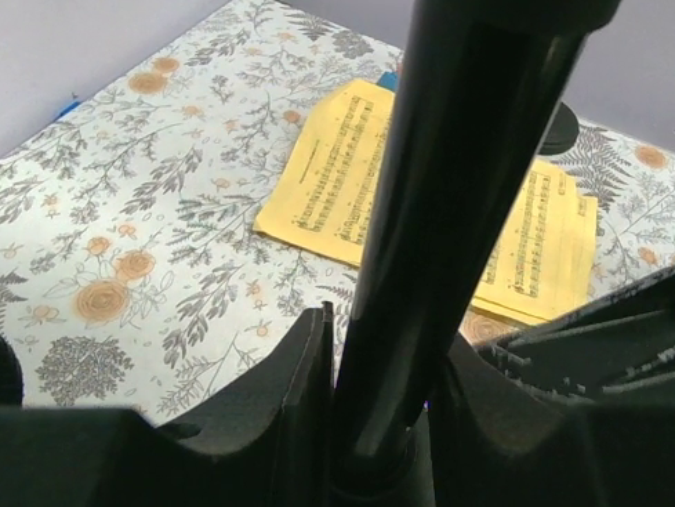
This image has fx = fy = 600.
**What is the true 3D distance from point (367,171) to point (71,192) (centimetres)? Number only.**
27.7

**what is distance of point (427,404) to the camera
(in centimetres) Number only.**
11.3

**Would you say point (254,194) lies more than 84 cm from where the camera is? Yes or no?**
no

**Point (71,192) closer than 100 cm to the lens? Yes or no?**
yes

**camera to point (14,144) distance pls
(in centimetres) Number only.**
58.9

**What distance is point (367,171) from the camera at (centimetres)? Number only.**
60.7

